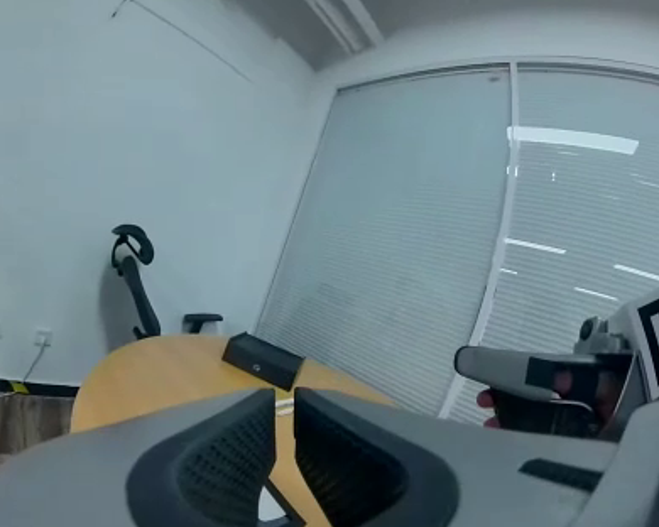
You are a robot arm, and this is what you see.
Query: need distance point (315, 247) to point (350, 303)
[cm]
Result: 42.0 centimetres
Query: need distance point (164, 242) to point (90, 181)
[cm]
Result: 53.9 centimetres
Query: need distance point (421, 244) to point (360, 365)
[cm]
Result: 65.4 centimetres
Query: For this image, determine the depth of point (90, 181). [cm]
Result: 91.7 centimetres
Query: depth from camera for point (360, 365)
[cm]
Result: 121.6 centimetres
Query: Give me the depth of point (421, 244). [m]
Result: 1.198 metres
